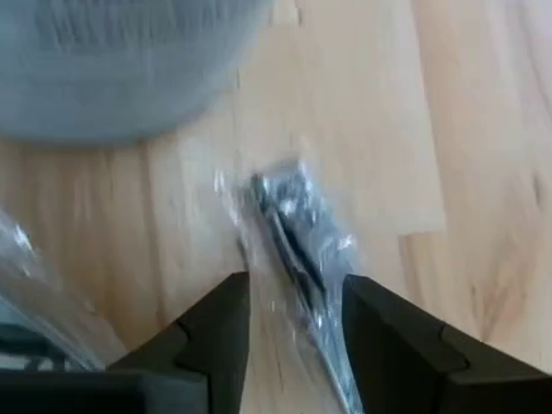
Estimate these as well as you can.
distance gripper fingertips→the thin crinkly silvery packet near (x=298, y=246), in millimeters? Digits only.
16
